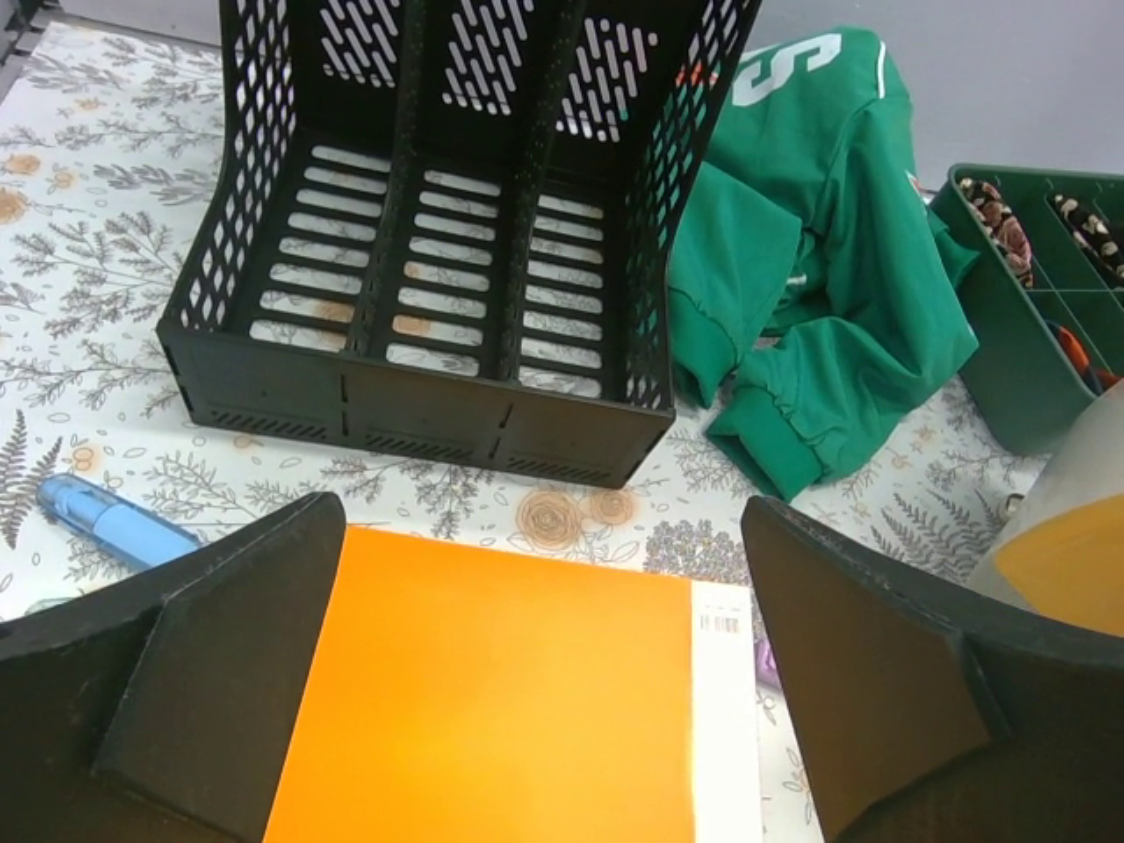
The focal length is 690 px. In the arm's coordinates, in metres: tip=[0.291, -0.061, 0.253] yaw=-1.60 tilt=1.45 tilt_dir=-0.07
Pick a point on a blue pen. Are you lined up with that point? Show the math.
Blue pen: pixel (115, 518)
Going straight down, the gripper lands at: (425, 705)
Error right in the image ≈ -0.160 m
Error up in the image ≈ 0.076 m
Image right, in the arm's axes = (cos(yaw), sin(yaw)) = (cos(-1.60), sin(-1.60)) = (-0.029, -1.000)
Image up, in the arm's axes = (-sin(yaw), cos(yaw)) = (1.000, -0.029)
Move = error right * image right + error up * image up = -0.160 * (-0.029, -1.000) + 0.076 * (1.000, -0.029) = (0.081, 0.158) m
Target = tip + move = (0.291, -0.061) + (0.081, 0.158) = (0.372, 0.097) m
Length of the move = sqrt(0.081^2 + 0.158^2) = 0.178 m
Lined up (within 0.02 m)? 0.178 >= 0.02, so no
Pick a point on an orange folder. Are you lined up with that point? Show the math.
Orange folder: pixel (492, 703)
Going straight down, the gripper lands at: (425, 705)
Error right in the image ≈ 0.033 m
Error up in the image ≈ 0.002 m
Image right, in the arm's axes = (cos(yaw), sin(yaw)) = (cos(-1.60), sin(-1.60)) = (-0.029, -1.000)
Image up, in the arm's axes = (-sin(yaw), cos(yaw)) = (1.000, -0.029)
Move = error right * image right + error up * image up = 0.033 * (-0.029, -1.000) + 0.002 * (1.000, -0.029) = (0.001, -0.033) m
Target = tip + move = (0.291, -0.061) + (0.001, -0.033) = (0.292, -0.094) m
Length of the move = sqrt(0.001^2 + (-0.033)^2) = 0.033 m
Lined up (within 0.02 m)? 0.033 >= 0.02, so no
